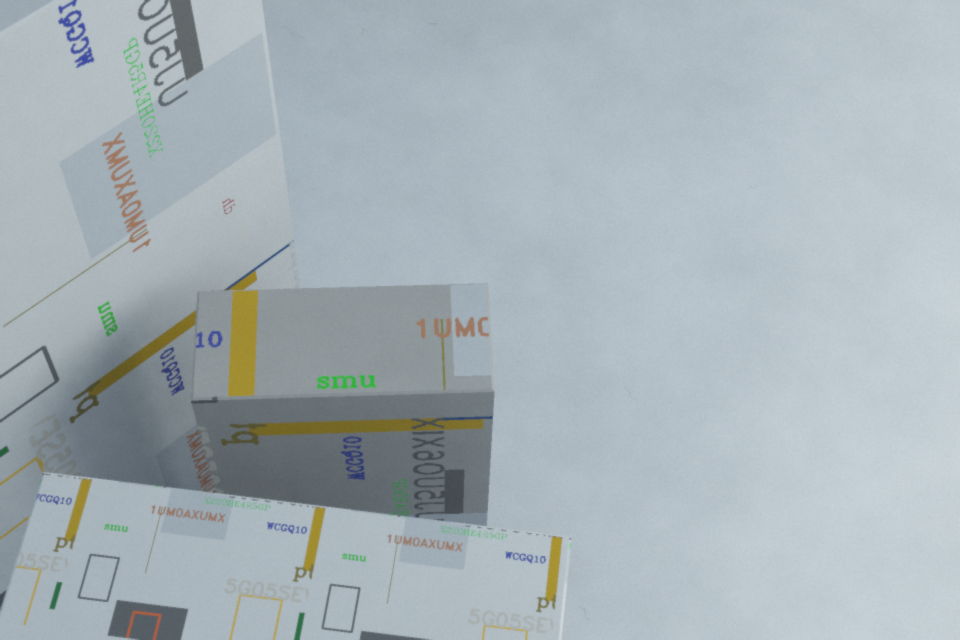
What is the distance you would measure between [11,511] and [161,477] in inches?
2.97

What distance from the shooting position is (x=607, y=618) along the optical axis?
0.645 m

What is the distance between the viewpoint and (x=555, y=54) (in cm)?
81.2

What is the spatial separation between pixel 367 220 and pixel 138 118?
0.294 meters

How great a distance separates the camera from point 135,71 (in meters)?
0.448

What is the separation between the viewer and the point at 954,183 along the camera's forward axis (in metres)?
0.772

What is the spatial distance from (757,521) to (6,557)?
1.014 feet

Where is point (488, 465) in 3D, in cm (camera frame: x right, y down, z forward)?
(0.3, 5.1, 54.2)

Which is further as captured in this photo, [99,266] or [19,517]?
[19,517]

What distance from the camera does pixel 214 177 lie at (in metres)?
0.510

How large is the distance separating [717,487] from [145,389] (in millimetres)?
256

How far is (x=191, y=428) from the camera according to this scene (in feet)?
1.995

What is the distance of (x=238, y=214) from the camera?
1.753ft

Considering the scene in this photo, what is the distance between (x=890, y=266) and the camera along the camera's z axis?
744 mm

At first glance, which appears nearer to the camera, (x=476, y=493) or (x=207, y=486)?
(x=476, y=493)

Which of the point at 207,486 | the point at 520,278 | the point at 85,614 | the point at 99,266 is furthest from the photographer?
the point at 520,278

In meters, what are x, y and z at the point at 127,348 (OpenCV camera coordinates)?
(-0.122, 0.010, 0.538)

